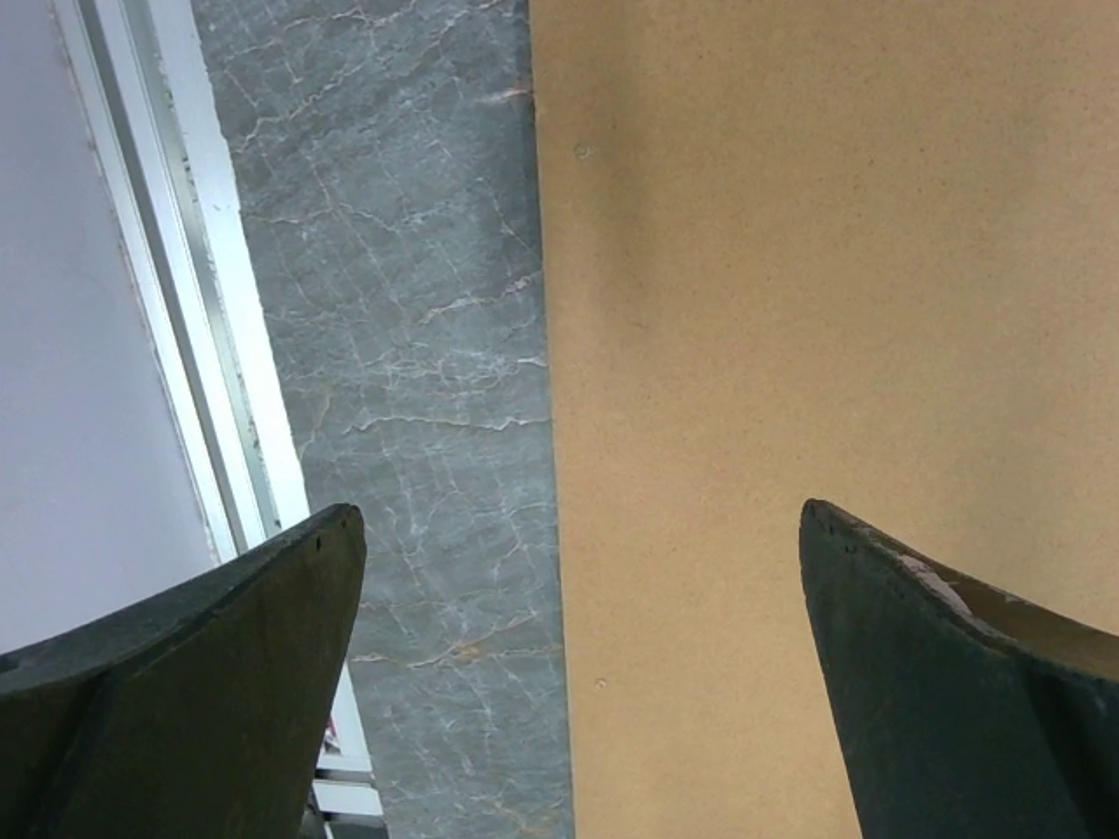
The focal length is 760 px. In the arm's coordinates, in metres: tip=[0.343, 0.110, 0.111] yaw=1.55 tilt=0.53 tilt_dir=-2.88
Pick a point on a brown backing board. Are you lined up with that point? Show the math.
Brown backing board: pixel (932, 219)
Going straight down, the gripper lands at: (630, 369)
Gap right in the image ≈ 0.084 m
Gap up in the image ≈ 0.047 m
Image right, in the arm's axes = (cos(yaw), sin(yaw)) = (cos(1.55), sin(1.55)) = (0.021, 1.000)
Image up, in the arm's axes = (-sin(yaw), cos(yaw)) = (-1.000, 0.021)
Move = gap right * image right + gap up * image up = 0.084 * (0.021, 1.000) + 0.047 * (-1.000, 0.021) = (-0.045, 0.085) m
New position = tip + move = (0.343, 0.110) + (-0.045, 0.085) = (0.298, 0.195) m
Length of the move = sqrt((-0.045)^2 + 0.085^2) = 0.096 m
Lined up (within 0.02 m)? 0.096 >= 0.02, so no
